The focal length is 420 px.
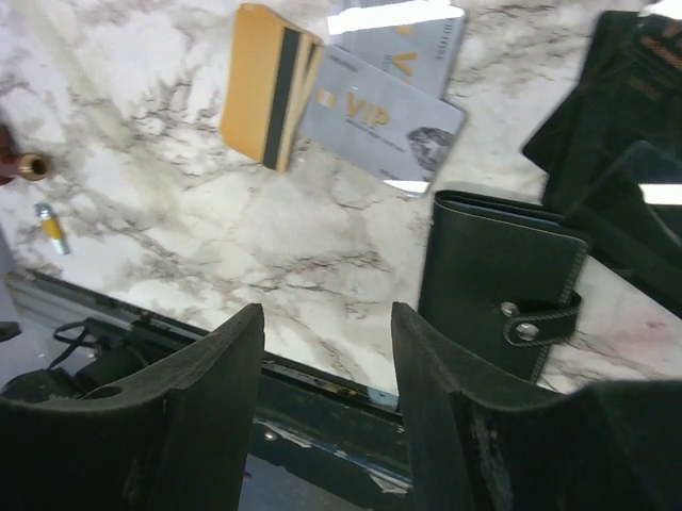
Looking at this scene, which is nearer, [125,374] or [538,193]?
[538,193]

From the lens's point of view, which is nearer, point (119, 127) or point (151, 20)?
point (151, 20)

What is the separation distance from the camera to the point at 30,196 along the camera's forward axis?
1.538 feet

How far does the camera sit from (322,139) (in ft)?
0.830

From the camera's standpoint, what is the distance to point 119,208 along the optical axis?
39.2cm

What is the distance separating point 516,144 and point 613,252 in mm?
71

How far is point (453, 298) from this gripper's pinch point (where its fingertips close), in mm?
116

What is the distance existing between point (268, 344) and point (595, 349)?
0.249 m

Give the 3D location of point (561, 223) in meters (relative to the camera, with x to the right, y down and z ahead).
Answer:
(0.108, -0.017, 0.207)

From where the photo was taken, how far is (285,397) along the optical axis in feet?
1.284

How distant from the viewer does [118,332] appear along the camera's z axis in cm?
48.8

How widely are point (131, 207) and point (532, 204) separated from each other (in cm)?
33.7

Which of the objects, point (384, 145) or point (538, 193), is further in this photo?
point (384, 145)

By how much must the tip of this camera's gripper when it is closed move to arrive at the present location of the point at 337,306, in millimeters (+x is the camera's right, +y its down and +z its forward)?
(1, 16, 160)

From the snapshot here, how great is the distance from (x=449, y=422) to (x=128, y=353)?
18.80 inches

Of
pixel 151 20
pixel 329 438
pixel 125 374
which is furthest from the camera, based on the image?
pixel 125 374

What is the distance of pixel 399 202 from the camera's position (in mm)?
250

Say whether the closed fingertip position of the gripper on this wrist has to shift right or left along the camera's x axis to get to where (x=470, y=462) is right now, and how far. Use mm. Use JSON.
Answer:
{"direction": "right", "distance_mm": 24}

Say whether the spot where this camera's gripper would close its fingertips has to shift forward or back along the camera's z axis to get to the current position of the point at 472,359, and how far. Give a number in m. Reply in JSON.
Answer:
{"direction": "back", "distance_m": 0.057}

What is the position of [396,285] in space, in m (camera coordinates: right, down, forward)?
(0.035, 0.018, 0.275)

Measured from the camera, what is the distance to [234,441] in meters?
0.106

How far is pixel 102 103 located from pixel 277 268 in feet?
0.665

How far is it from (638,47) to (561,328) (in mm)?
131

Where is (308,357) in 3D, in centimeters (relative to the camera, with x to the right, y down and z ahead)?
(-2.9, 8.3, 34.9)

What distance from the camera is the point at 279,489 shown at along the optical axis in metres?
0.461

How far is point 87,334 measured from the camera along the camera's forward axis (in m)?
0.525

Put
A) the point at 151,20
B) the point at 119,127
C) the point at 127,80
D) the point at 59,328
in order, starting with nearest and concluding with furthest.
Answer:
the point at 151,20 < the point at 127,80 < the point at 119,127 < the point at 59,328
